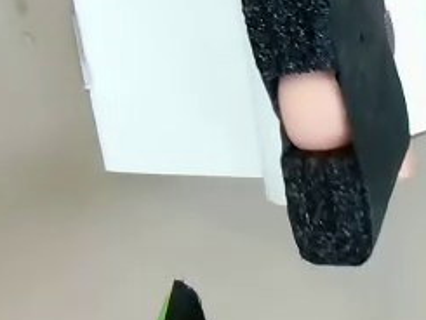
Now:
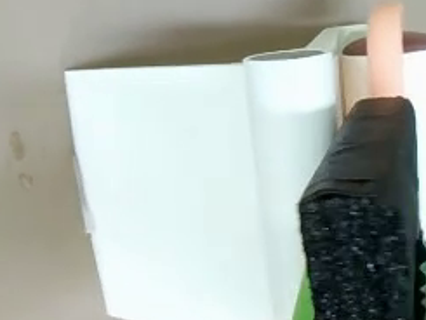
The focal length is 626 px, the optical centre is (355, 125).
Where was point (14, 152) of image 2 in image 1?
[18, 12]
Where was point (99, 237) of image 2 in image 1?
[96, 92]
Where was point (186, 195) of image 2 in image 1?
[175, 31]
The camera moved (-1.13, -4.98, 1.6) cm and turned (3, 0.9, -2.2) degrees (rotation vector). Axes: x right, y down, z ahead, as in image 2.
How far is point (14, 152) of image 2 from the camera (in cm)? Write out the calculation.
In image 1: (18, 12)
Lens distortion: too large to triangulate
Depth by eye ≈ 21.6 cm
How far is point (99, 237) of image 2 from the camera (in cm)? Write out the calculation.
In image 1: (96, 92)
Lens distortion: too large to triangulate
Depth by eye ≈ 23.4 cm
